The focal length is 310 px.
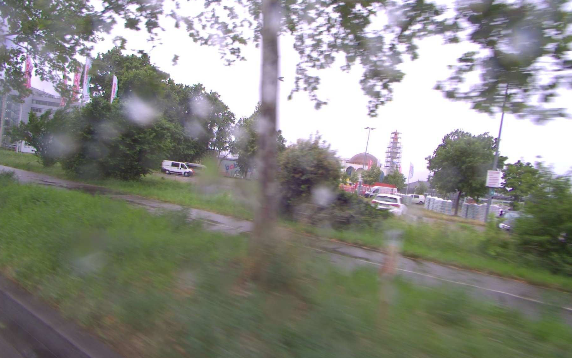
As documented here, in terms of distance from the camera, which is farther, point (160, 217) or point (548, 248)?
point (548, 248)

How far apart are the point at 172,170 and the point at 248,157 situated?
31655 mm

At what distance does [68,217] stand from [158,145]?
47.4 ft

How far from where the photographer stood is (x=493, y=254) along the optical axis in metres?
8.45

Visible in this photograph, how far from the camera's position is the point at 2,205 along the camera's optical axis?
5301 millimetres

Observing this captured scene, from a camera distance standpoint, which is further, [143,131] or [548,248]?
[143,131]

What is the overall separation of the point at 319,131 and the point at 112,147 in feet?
41.8

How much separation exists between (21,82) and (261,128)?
44.3 feet

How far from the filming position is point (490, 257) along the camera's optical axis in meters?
8.64

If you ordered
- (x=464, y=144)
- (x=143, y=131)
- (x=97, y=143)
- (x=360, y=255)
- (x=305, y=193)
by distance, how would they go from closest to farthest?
1. (x=360, y=255)
2. (x=305, y=193)
3. (x=97, y=143)
4. (x=143, y=131)
5. (x=464, y=144)

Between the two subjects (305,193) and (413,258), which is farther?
(305,193)

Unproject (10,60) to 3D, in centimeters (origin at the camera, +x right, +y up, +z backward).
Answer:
(-1334, 549, -1504)

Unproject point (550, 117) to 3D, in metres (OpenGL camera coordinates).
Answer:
(3.07, 0.68, -3.67)

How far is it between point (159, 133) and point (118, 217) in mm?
14320

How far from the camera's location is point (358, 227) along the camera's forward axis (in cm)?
1071

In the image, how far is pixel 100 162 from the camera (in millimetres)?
17967

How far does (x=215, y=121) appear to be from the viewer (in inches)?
3153

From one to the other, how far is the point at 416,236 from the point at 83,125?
17.4 metres

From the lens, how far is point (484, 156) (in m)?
26.2

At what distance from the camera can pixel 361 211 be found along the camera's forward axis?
1147 cm

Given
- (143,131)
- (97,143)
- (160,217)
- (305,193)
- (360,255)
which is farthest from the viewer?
(143,131)

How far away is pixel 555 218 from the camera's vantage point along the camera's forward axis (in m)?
9.70

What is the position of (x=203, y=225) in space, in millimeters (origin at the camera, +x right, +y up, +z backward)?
(-1751, -960, -6543)
